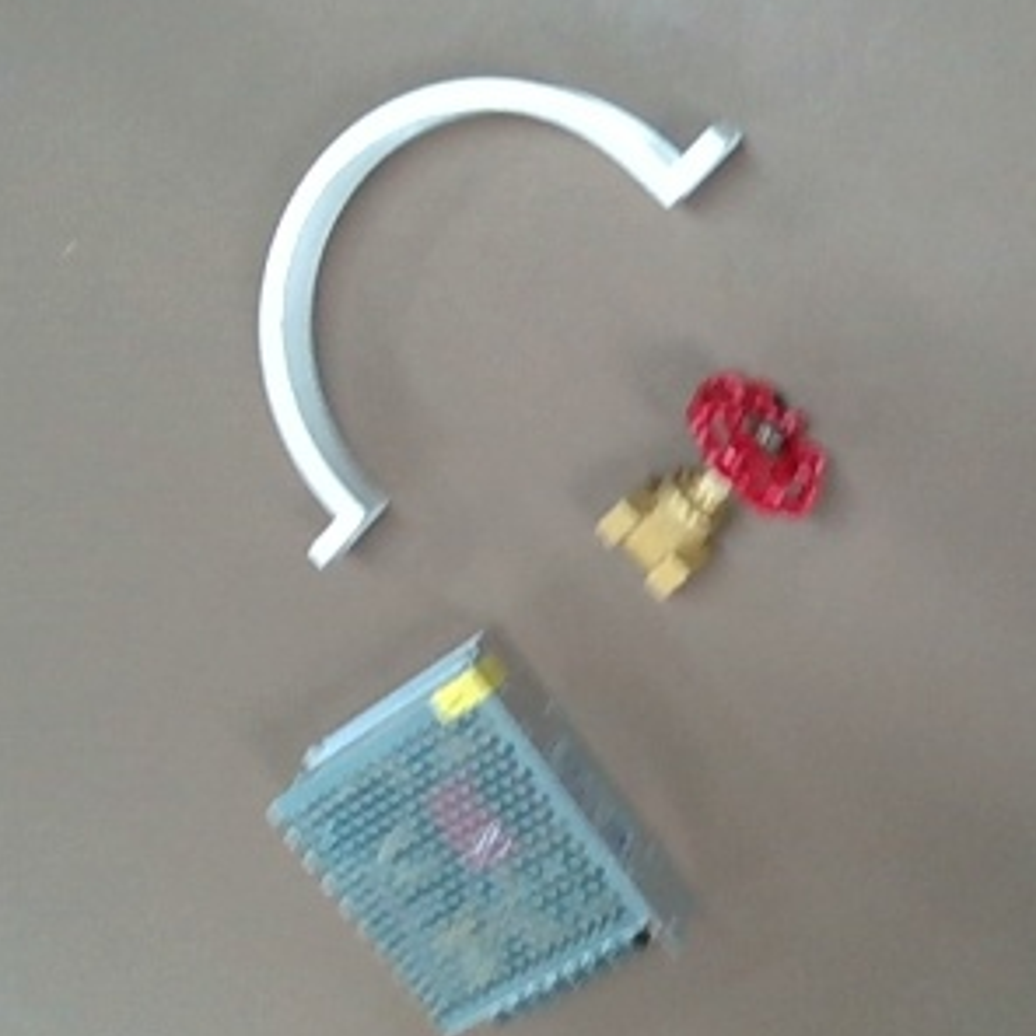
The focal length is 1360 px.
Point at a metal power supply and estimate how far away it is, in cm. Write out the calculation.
Position in the image: (474, 883)
Opposite edges: (373, 708), (567, 986)
Apparent size = sqrt((567 - 373)^2 + (986 - 708)^2) = 339 px
True size: about 12.4 cm
Depth = focal length * true size / apparent size = 1360 * 12.4 / 339 = 49.7 cm
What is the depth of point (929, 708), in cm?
47.1
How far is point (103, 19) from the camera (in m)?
0.458
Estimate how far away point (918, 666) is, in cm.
46.7
